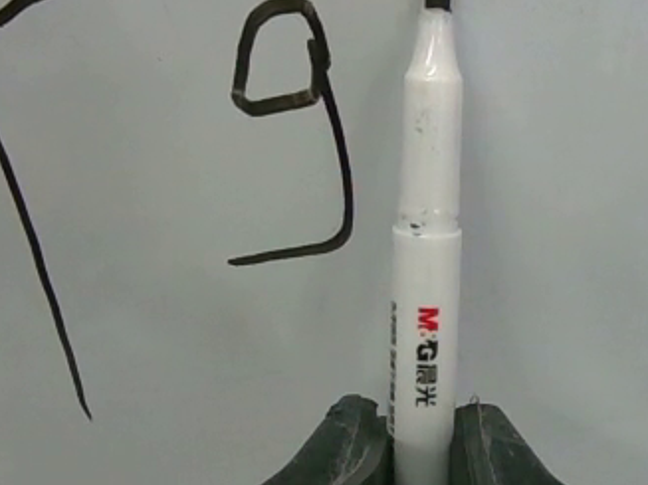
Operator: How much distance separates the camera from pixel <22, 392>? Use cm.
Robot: Approx. 18.0 cm.
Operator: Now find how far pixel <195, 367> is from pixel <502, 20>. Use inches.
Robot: Approx. 3.5 in.
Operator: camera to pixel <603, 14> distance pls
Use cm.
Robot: Approx. 11.8 cm.
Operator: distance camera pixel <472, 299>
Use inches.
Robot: Approx. 5.9 in.
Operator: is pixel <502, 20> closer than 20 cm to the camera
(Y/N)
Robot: Y.
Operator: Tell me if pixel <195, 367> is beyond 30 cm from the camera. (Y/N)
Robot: N.
